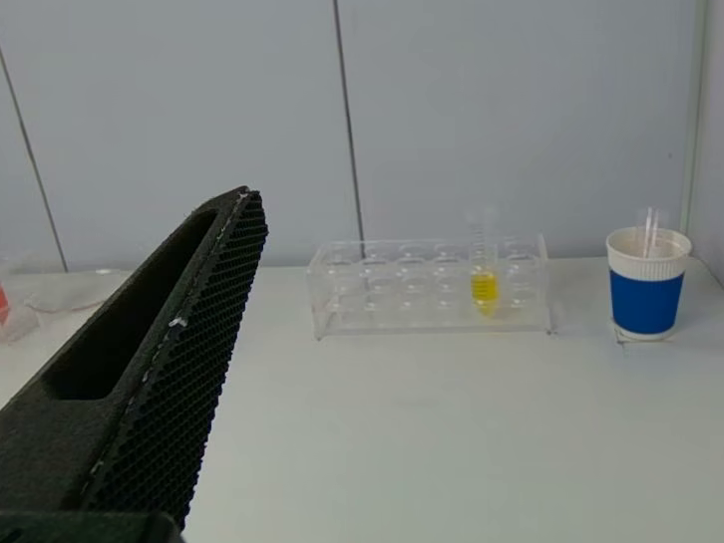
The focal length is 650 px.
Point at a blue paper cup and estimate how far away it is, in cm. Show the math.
Position in the image: (647, 278)
Edge pixels: (610, 284), (682, 284)
Span in pixels = 682 − 610 = 72 px
Real span ≈ 6.4 cm
Distance from the camera = focal length × real span ÷ span in pixels = 650 × 6.4 ÷ 72 = 57.8 cm
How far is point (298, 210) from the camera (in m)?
0.807
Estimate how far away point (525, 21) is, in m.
0.714
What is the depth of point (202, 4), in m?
0.714
